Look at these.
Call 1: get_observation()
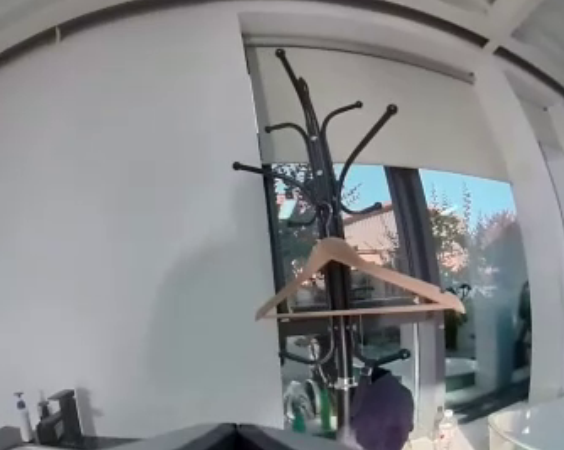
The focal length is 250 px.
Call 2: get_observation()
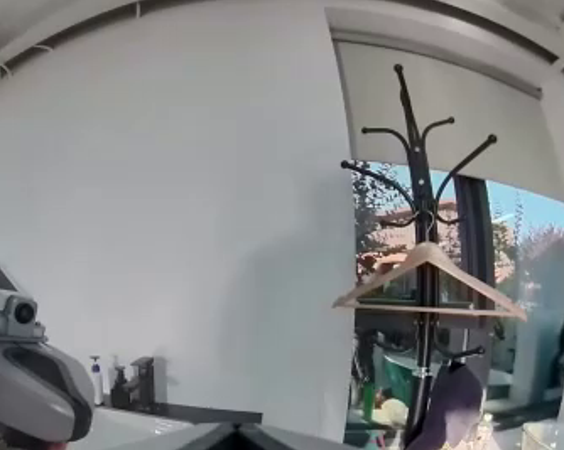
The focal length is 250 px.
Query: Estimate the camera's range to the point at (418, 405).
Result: About 478 millimeters.
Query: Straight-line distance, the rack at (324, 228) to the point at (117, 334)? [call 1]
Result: About 671 millimeters.
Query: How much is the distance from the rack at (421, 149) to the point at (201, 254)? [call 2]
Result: About 712 millimeters.
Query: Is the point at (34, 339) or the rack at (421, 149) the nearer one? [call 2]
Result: The point at (34, 339).
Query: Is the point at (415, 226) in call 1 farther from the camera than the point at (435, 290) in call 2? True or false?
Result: True.
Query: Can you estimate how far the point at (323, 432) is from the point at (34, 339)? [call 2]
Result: About 893 millimeters.
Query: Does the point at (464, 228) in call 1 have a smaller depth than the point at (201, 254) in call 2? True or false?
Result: False.
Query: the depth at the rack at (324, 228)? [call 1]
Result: About 561 millimeters.
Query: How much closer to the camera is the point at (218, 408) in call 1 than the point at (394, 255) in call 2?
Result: 575 millimeters.
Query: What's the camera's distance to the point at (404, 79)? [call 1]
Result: About 1425 millimeters.
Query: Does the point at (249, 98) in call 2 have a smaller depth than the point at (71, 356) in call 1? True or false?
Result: False.
